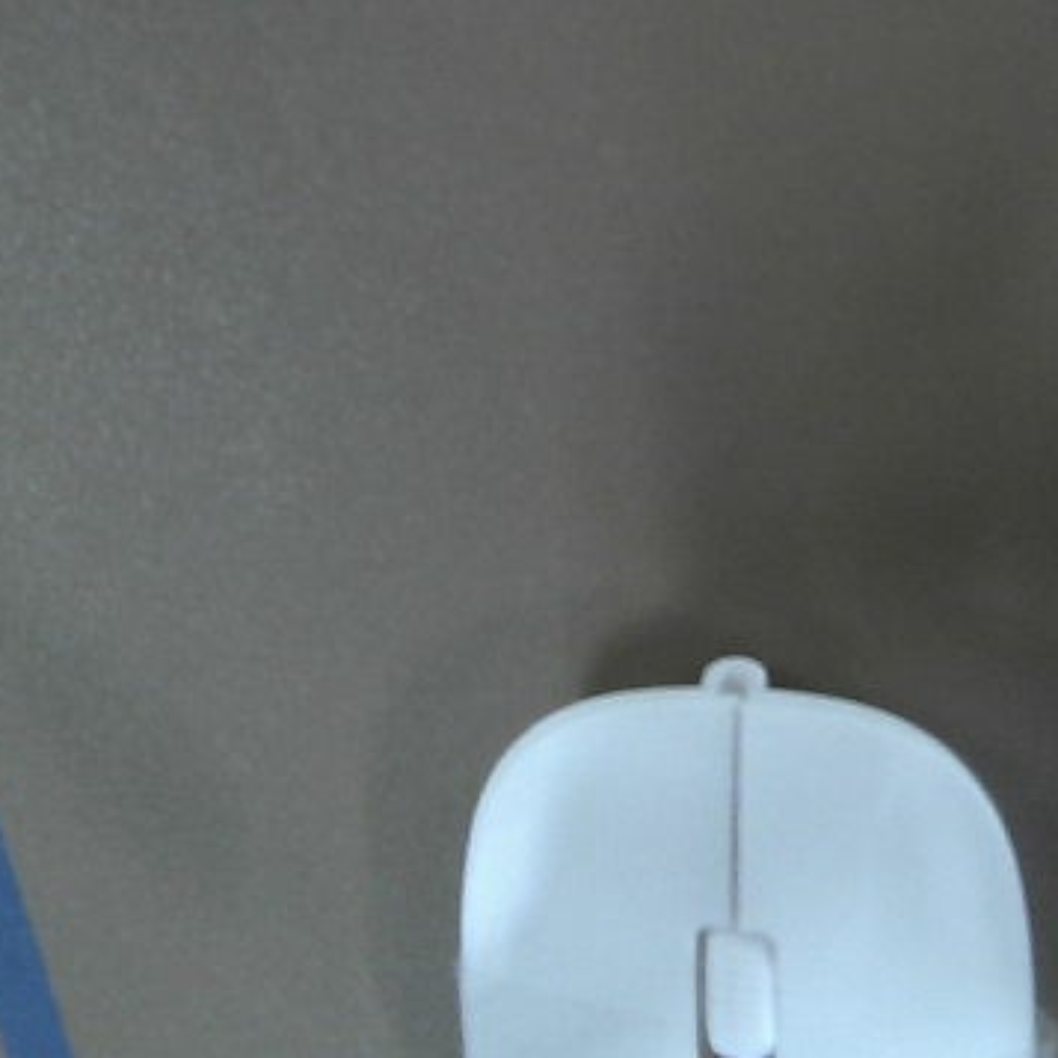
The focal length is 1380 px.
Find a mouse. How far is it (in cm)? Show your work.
Location: (739, 893)
Opposite edges: (463, 881), (1020, 881)
Span in the image = 1020 - 463 = 557 px
Real span ≈ 5.6 cm
Depth = focal length * real span / span in the image = 1380 * 5.6 / 557 = 13.9 cm
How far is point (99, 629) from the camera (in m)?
0.15
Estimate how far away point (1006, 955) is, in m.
0.13
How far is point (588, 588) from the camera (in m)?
0.14
